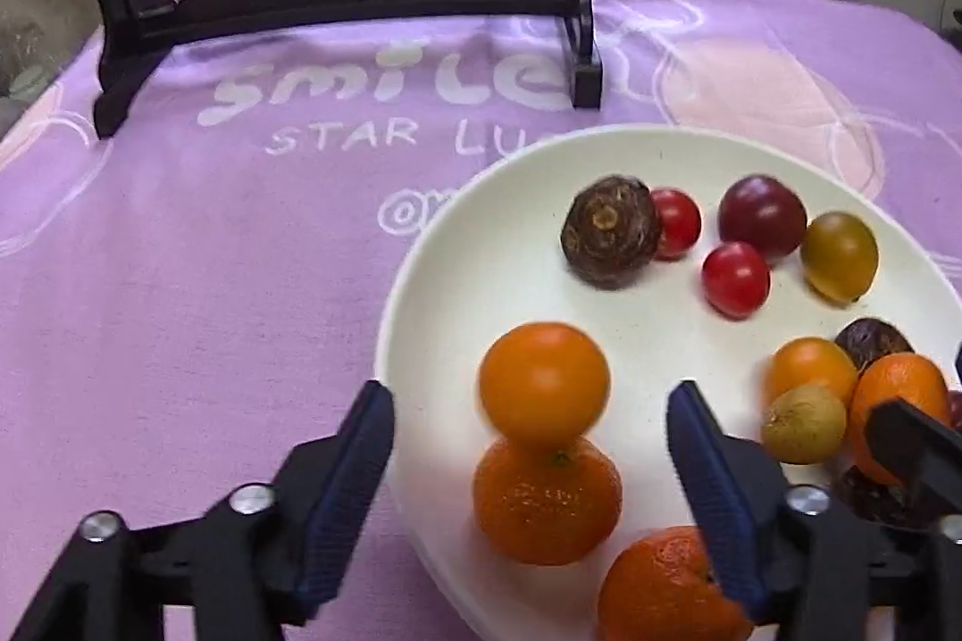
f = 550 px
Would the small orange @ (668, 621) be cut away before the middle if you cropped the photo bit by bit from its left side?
no
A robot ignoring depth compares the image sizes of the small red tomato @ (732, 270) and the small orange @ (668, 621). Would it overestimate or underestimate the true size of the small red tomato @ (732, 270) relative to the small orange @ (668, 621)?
underestimate
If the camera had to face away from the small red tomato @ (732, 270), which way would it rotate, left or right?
left
